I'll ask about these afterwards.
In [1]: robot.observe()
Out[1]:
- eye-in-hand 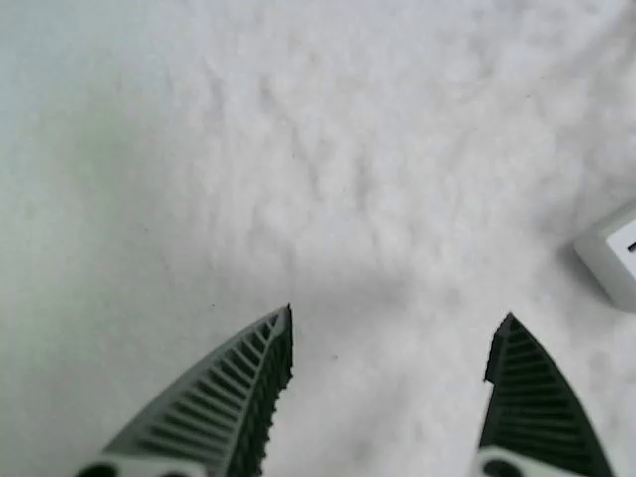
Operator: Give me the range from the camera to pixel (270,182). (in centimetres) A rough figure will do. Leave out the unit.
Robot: 15
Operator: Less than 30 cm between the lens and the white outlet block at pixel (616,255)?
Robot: yes
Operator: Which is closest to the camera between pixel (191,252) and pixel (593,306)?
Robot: pixel (593,306)
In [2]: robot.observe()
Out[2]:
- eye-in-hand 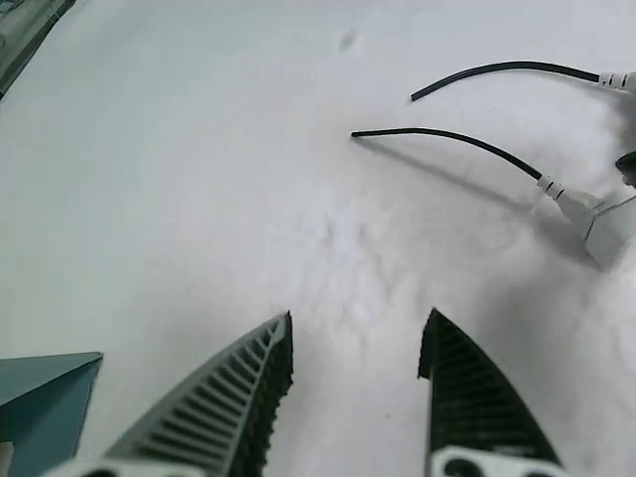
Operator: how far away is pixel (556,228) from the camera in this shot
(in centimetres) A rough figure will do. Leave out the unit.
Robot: 22
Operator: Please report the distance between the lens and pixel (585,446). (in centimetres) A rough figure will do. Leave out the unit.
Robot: 18
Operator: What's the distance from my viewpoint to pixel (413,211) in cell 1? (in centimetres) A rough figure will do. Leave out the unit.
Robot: 15
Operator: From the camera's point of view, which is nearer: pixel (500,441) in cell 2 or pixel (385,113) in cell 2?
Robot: pixel (500,441) in cell 2
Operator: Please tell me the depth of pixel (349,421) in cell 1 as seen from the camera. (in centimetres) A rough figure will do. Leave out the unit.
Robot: 15
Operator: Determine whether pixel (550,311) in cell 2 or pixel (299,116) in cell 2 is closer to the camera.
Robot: pixel (550,311) in cell 2
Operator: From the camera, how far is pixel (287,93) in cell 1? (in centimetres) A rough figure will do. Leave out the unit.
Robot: 15
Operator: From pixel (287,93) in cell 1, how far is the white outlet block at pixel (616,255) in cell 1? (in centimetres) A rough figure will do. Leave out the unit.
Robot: 11
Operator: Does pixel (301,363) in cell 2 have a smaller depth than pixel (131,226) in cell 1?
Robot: no
